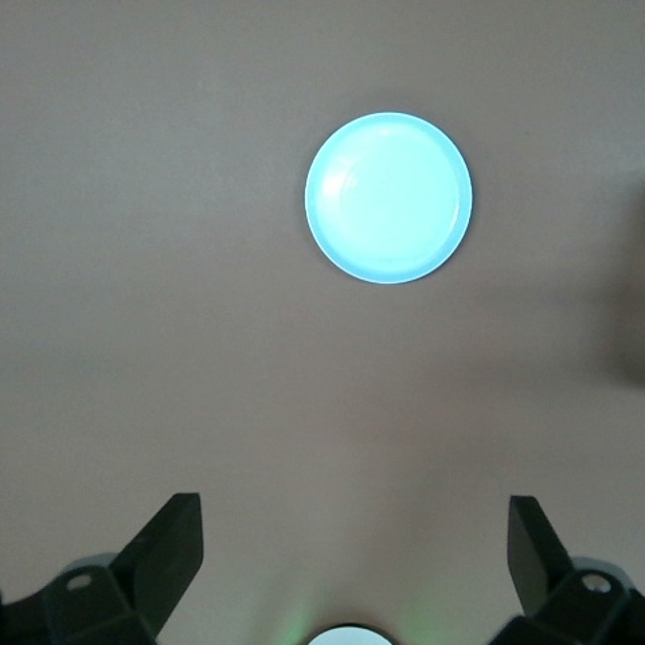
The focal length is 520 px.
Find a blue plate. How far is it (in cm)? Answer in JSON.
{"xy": [387, 188], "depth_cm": 58.5}
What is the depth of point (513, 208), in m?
0.592
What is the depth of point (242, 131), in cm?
58.6
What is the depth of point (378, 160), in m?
0.579
